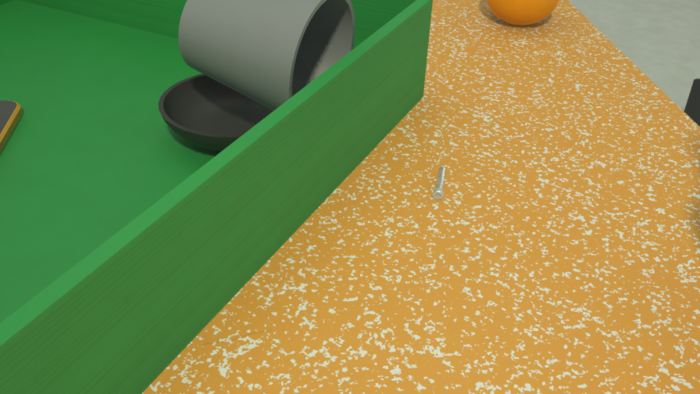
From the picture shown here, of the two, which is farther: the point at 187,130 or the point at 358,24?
the point at 358,24

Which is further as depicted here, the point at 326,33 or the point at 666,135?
the point at 666,135

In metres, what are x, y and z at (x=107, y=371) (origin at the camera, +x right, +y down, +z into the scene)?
(-0.093, 0.067, 0.292)

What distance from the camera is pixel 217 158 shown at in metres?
0.334

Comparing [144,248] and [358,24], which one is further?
[358,24]

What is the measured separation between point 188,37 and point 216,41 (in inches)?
0.87

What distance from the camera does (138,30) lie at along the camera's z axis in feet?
2.101

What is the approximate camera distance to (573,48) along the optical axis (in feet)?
2.136

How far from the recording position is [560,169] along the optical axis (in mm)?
483

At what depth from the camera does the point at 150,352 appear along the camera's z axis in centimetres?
31.6

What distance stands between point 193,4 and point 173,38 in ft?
0.617

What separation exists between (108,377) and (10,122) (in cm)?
25.7

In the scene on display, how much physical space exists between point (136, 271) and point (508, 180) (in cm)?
25.5

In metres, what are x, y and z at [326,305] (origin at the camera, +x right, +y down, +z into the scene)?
(-0.011, 0.052, 0.368)

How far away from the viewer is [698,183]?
0.475 m

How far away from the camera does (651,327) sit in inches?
14.33

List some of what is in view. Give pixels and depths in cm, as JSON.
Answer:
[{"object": "cup", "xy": [266, 43], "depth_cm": 42.2}, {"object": "bolt", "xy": [440, 184], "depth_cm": 45.3}]

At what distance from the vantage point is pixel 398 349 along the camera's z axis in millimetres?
346
